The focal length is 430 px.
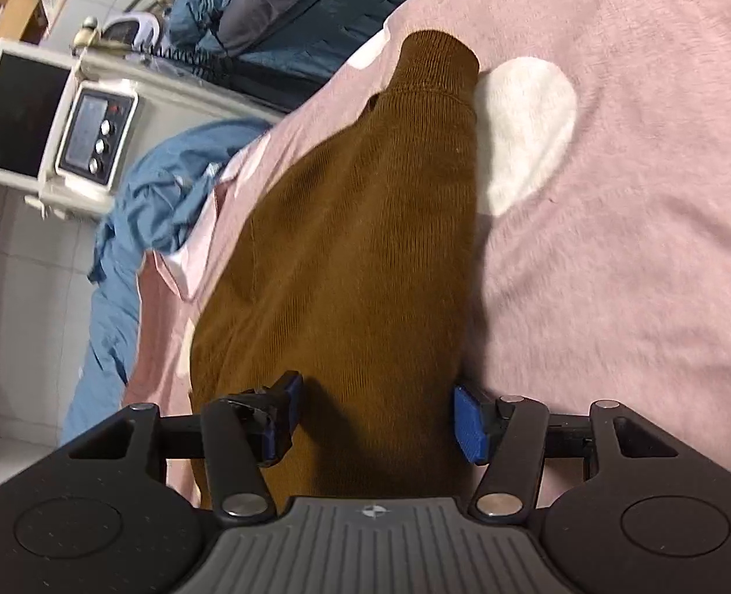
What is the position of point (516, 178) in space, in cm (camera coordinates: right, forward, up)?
(5.4, 14.6, 4.2)

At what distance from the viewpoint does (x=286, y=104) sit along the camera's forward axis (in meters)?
1.175

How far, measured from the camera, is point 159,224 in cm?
53.0

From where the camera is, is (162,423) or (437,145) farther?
(437,145)

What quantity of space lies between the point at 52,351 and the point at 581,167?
141.7 centimetres

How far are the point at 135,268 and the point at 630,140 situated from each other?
0.609m

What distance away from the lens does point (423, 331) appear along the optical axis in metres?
0.136

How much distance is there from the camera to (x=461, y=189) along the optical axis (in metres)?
0.146

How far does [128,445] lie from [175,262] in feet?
1.603

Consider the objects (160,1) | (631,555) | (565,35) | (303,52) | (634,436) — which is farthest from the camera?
(160,1)

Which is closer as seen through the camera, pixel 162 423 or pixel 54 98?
pixel 162 423

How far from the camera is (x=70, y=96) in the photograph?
716 millimetres

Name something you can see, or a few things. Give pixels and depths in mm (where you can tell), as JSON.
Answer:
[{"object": "white appliance", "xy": [45, 123], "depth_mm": 744}, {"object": "brown garment", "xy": [353, 263]}, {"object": "pink bedspread", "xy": [667, 182], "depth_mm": 101}, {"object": "ribbed cuff", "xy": [438, 66], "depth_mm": 150}]

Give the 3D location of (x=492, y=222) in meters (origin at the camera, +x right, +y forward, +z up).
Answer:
(0.046, 0.151, 0.027)

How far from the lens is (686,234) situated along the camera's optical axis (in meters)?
0.096

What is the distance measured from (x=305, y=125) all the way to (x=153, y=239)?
0.299 metres

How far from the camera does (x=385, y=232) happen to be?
0.145m

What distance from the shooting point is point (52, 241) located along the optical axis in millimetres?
1029
